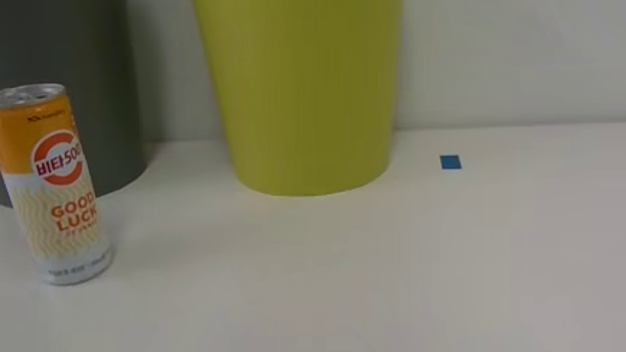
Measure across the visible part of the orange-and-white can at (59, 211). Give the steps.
True size ≈ 13.9 cm
Endpoints: (18, 87), (83, 280)
Apparent size = √((83 - 18)² + (280 - 87)²) = 204 px
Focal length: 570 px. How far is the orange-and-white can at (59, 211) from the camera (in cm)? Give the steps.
Distance from the camera = focal length × true size / apparent size = 570 × 13.9 / 204 = 38.8 cm
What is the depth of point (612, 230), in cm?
43.3
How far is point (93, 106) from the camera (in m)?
0.52
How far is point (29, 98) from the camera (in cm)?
36.3
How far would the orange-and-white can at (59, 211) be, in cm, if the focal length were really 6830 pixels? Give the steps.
Distance from the camera = focal length × true size / apparent size = 6830 × 13.9 / 204 = 465.4 cm
